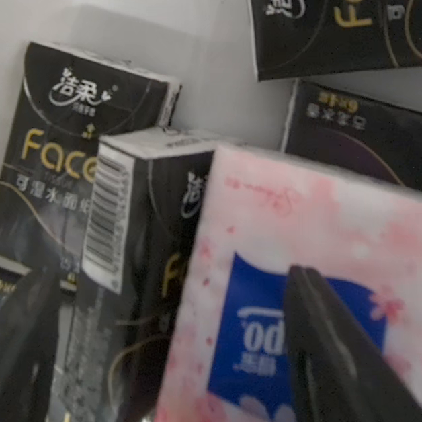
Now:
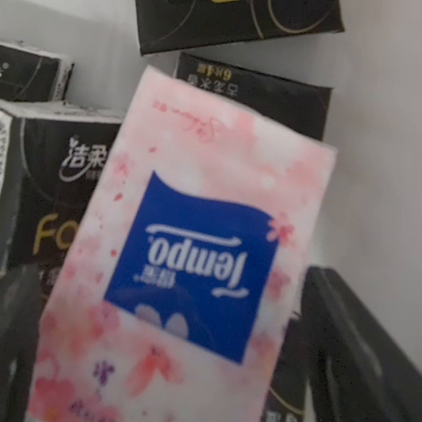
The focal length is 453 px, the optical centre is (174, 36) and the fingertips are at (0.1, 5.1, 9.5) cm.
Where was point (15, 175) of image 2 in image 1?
[140, 217]
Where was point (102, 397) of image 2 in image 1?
out of view
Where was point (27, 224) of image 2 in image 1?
[156, 266]
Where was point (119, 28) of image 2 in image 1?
[236, 46]
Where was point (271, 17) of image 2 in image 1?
[409, 43]
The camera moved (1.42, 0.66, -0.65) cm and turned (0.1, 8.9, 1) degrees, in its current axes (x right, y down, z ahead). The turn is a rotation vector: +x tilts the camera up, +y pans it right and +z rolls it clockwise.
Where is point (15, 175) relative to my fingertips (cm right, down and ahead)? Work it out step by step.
Same point in image 1: (140, 217)
Lens distortion: small
With the camera's turn undone = (140, 217) rotated by (-0.1, -8.9, -1) degrees = (71, 223)
Shift in x = 71 - 15 = 56 px
Pixels from centre = 71 - 174 = -103 px
Depth = (focal length * move right - pixels from centre * move ahead) / shift = (453 * 1.42 - (-103) * (-0.65)) / 56 = (643.26 - 66.95) / 56 = 576.31 / 56 = 10.3 cm
Right of the camera ~ -3.6 cm
Down from the camera ~ 2.9 cm
Offset = (right, down, depth) - fingertips = (-3.6, 2.9, 10.3) - (0.1, 5.1, 9.5) = (-3.7, -2.2, 0.8) cm
Would the fingertips close on that exact spot? no
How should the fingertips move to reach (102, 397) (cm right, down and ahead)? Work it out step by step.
Same point in image 1: out of view, so can't triangulate
Estimated depth ~ 8.9 cm
Right of the camera ~ -1.4 cm
Down from the camera ~ 6.7 cm
Offset = (right, down, depth) - fingertips = (-1.4, 6.7, 8.9) - (0.1, 5.1, 9.5) = (-1.5, 1.6, -0.6) cm
Would the fingertips close on that exact spot? maybe
